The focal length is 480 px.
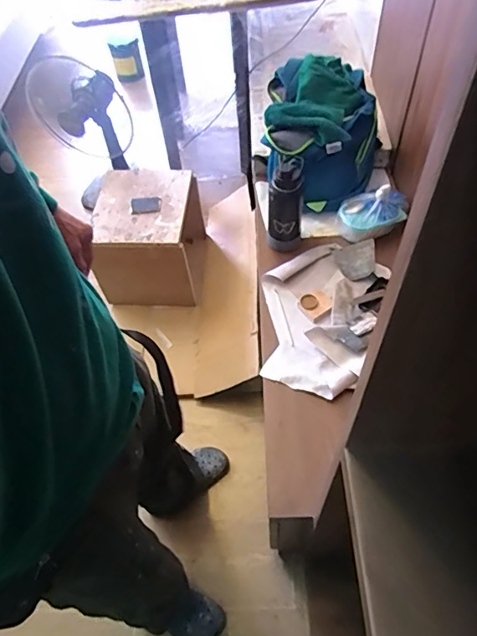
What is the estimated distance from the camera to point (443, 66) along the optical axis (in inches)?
43.34

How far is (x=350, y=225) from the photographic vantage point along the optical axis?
4.093ft

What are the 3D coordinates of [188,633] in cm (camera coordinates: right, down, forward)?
(-11.5, 73.1, 110.3)

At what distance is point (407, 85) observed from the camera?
1.231 meters

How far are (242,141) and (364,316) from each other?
1.095 metres

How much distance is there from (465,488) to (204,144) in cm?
188.9

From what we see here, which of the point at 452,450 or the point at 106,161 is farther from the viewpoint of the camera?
the point at 106,161

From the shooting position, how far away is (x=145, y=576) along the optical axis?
0.647 metres

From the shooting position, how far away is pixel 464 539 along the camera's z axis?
1.601ft

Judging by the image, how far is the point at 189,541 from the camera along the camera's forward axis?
1243 mm

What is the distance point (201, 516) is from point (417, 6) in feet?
4.500

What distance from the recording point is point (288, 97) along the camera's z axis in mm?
1232

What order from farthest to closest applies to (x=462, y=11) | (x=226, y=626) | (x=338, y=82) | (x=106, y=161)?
(x=106, y=161)
(x=338, y=82)
(x=226, y=626)
(x=462, y=11)

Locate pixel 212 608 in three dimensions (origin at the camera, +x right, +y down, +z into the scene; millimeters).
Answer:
(-62, 680, 1115)

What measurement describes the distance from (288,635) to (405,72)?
1416 mm

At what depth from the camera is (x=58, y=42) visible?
7.042ft

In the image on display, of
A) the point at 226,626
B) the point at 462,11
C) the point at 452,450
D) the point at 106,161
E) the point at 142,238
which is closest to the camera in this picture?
the point at 452,450

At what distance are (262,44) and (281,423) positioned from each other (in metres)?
1.369

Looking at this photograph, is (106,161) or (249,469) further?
(106,161)

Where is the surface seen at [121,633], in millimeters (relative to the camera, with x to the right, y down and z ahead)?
(-280, 756, 1143)

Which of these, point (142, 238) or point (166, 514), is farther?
point (142, 238)

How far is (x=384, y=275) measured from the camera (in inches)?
46.53

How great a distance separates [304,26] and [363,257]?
107.8 centimetres
